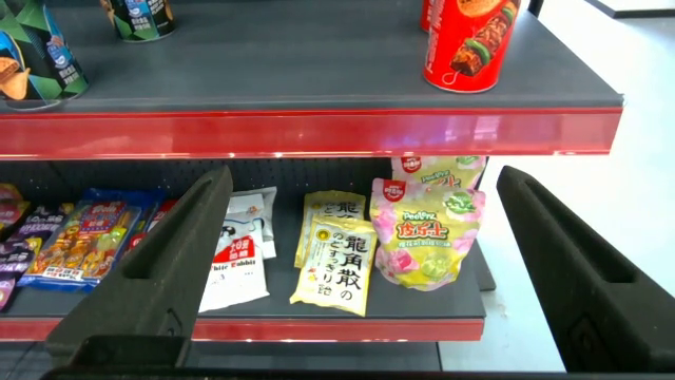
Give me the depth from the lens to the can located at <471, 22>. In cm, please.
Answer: 25.6 cm
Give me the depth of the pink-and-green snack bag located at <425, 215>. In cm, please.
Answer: 56.7 cm
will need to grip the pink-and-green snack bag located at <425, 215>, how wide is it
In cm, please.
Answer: 16.2 cm
